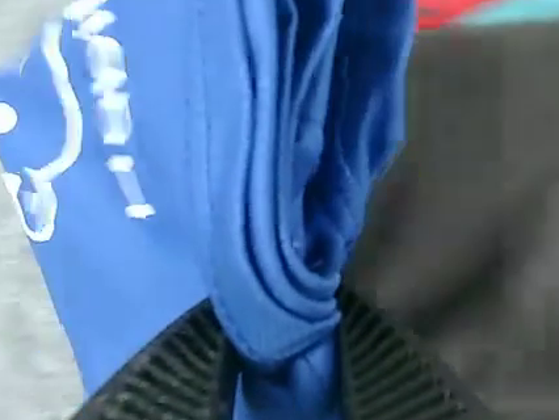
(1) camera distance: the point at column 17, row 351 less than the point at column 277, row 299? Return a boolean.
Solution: false
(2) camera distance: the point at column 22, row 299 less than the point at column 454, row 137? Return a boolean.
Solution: false
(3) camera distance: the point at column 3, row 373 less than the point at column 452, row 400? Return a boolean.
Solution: false
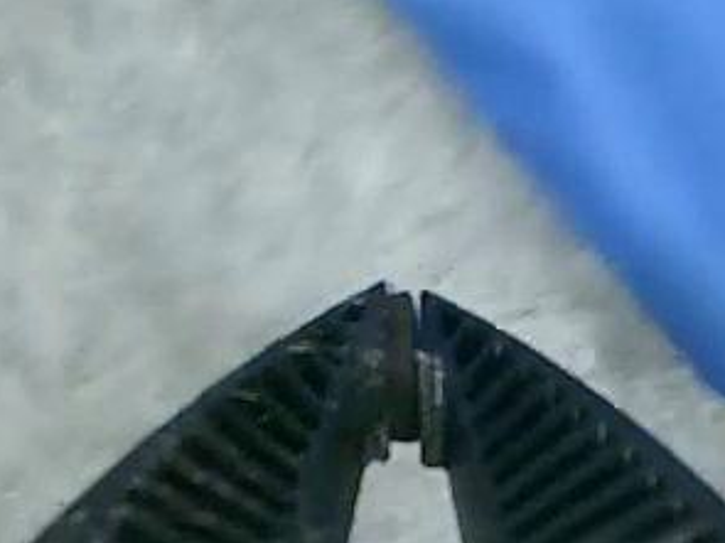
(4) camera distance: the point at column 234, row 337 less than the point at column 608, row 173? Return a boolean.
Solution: false
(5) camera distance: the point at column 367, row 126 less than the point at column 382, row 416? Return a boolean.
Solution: false
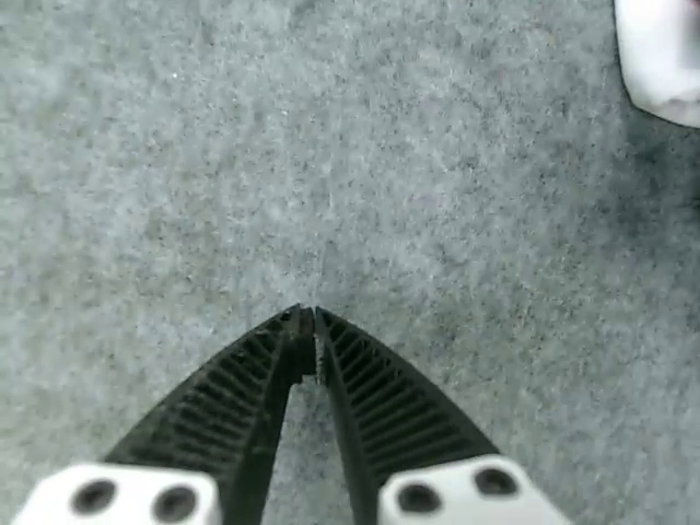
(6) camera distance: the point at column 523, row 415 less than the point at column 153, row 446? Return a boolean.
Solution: false
